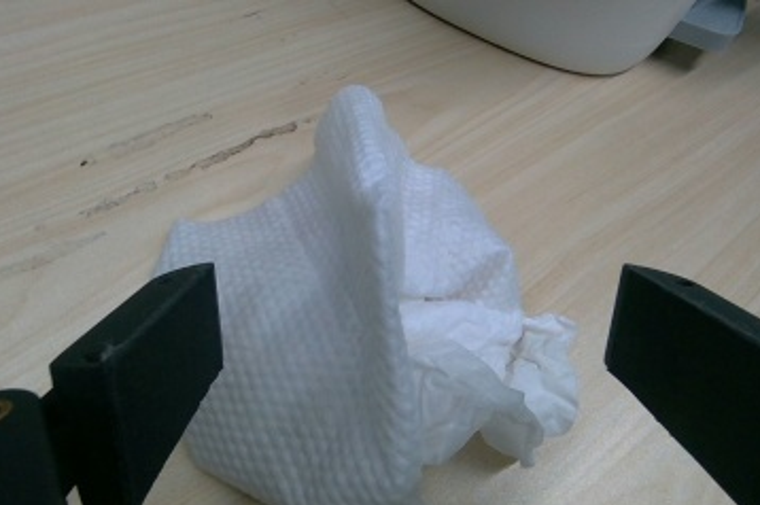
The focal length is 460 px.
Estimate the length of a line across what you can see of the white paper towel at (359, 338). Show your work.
Actual span ~ 11.4 cm
Edge pixels: (202, 466), (491, 232)
Apparent span = sqrt((491 - 202)**2 + (466 - 232)**2) = 372 px
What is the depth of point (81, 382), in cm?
6.1
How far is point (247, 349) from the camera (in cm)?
13.1
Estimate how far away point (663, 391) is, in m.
0.083
